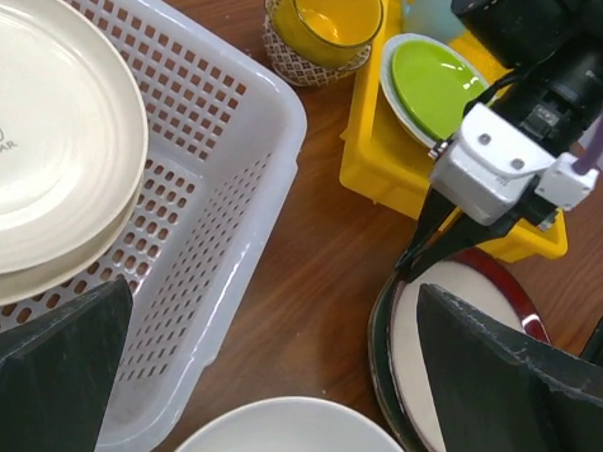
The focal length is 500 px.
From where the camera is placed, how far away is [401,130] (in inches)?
21.37

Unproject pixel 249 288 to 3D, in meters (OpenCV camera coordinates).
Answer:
(-0.040, 0.048, 0.385)

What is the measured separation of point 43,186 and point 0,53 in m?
0.09

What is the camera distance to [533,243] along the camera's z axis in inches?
18.60

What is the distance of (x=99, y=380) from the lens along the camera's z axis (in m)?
0.12

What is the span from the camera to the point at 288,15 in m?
0.42

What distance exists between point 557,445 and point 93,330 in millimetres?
101

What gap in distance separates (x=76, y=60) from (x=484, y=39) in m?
0.26

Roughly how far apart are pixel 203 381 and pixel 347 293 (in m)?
0.14

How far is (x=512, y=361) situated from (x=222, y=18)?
0.49 meters

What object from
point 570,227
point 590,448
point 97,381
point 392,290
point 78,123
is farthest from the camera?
point 570,227

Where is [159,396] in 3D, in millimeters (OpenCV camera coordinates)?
(-65, 77, 225)

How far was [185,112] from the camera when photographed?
369mm

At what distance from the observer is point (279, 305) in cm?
39.0

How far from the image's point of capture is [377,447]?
11.32 inches

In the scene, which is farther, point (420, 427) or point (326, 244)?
point (326, 244)

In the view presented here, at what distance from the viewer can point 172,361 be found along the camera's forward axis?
240 mm

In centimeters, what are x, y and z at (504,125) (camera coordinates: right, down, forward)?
(10.3, -5.1, 24.8)

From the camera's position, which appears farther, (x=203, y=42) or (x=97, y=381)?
(x=203, y=42)

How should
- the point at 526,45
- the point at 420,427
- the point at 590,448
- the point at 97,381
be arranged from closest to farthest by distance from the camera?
the point at 590,448 < the point at 97,381 < the point at 526,45 < the point at 420,427

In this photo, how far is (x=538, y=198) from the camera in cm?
24.7

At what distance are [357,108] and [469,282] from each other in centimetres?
19.4

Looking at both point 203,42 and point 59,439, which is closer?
point 59,439
